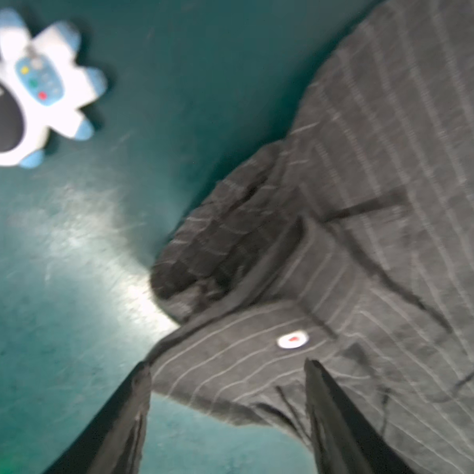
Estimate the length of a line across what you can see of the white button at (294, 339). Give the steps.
Actual size: about 1.3 cm
Edge pixels: (277, 345), (308, 335)
Size in pixels = sqrt((308 - 277)^2 + (345 - 335)^2) = 33 px
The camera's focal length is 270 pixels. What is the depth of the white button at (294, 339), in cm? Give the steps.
Distance from the camera = focal length * actual size / size in pixels = 270 * 1.3 / 33 = 10.6 cm
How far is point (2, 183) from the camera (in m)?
0.096
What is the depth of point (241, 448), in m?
0.165
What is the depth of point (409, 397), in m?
0.165
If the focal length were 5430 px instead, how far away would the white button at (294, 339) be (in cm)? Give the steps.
Distance from the camera = focal length * actual size / size in pixels = 5430 * 1.3 / 33 = 213.9 cm
